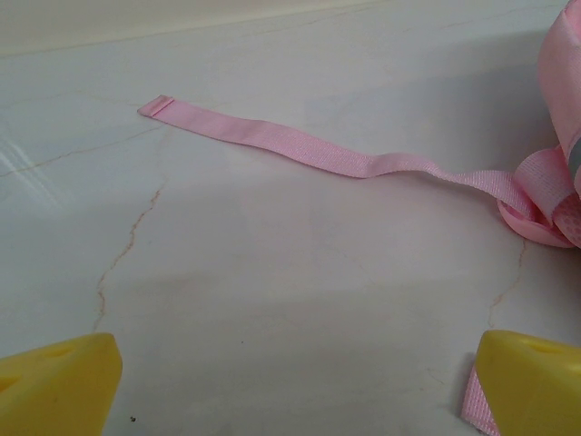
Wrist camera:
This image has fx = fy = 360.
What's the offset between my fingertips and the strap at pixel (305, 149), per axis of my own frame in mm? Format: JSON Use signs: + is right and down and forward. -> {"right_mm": 7, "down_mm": -12, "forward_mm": 157}
